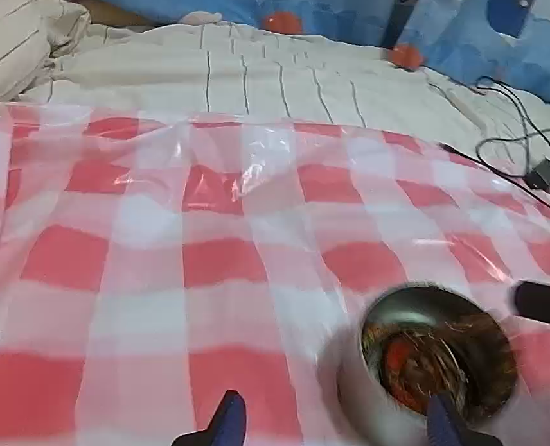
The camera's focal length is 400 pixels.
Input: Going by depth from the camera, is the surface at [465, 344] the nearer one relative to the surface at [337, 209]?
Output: Yes.
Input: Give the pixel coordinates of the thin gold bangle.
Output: No thin gold bangle visible.
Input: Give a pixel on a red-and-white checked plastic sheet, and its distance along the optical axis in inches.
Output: [132, 331], 8 in
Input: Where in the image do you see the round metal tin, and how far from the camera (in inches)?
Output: [389, 414], 7 in
